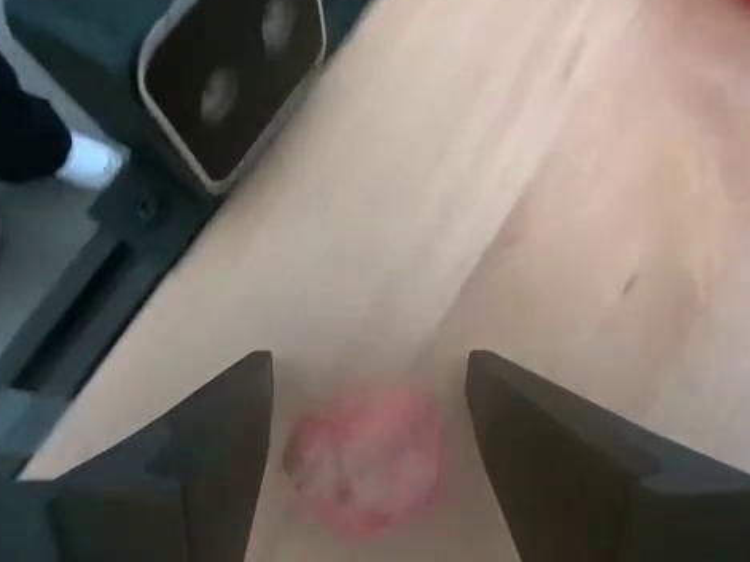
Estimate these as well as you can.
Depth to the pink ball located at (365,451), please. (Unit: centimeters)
The depth is 10.7 centimeters.
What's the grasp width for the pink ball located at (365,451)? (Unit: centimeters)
Approximately 3.2 centimeters.
